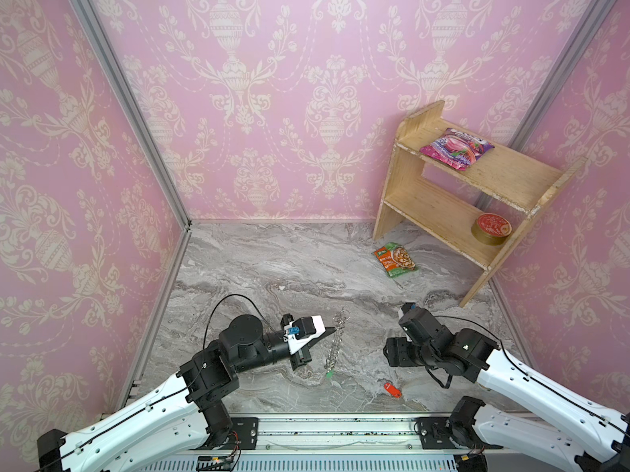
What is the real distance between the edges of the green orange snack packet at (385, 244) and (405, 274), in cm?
14.4
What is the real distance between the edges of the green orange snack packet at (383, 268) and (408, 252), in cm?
12.4
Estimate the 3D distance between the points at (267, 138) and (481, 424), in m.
0.963
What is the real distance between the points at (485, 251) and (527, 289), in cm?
24.5
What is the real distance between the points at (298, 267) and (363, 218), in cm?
38.3
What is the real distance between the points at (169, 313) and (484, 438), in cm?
91.7
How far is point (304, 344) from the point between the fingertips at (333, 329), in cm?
11.0
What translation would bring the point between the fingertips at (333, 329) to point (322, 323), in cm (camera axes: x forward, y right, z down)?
-10.1, -2.8, -3.8
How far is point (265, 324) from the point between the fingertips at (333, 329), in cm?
17.8
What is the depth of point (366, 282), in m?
1.042
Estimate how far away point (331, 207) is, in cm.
122.0
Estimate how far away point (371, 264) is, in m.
1.094
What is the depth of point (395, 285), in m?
1.042
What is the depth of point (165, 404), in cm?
47.1
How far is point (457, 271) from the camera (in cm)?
107.3
